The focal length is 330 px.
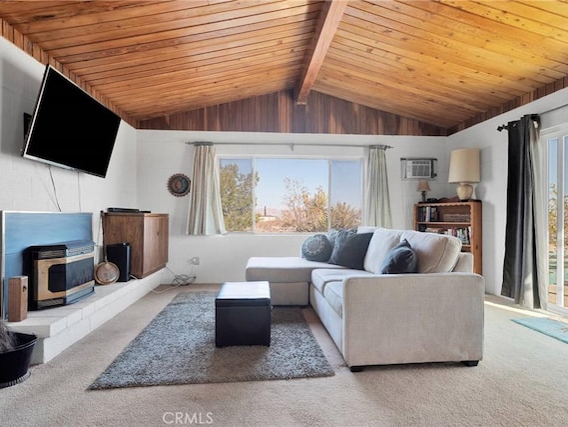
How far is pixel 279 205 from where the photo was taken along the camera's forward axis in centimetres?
504

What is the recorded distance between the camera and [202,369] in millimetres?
2116

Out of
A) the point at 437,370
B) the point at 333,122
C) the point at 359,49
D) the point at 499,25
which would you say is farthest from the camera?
the point at 333,122

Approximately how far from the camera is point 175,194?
16.0 ft

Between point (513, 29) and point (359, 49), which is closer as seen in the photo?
point (513, 29)

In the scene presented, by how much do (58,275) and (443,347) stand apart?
284cm

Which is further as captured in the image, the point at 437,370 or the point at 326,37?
the point at 326,37

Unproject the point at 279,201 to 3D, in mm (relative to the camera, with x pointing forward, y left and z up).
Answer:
(5036, 74, 182)

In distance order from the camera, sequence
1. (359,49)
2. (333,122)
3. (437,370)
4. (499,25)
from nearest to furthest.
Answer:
(437,370), (499,25), (359,49), (333,122)

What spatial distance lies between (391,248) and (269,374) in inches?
59.4

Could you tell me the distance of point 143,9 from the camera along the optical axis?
2.46 meters

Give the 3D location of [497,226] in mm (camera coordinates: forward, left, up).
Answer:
(4124, -2663, -161)

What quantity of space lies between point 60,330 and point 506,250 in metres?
4.35

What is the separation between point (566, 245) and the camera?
3.37 metres

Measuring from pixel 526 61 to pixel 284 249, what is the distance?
11.5ft

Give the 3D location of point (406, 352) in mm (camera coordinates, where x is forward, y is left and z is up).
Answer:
(2144, -795, -897)

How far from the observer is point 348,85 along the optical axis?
4.49 m

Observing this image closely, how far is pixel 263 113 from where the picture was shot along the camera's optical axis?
492 cm

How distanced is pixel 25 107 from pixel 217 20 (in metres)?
1.64

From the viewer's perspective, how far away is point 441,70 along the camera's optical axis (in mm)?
3600

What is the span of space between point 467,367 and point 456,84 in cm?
310

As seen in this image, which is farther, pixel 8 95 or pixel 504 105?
pixel 504 105

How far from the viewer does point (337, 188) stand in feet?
16.8
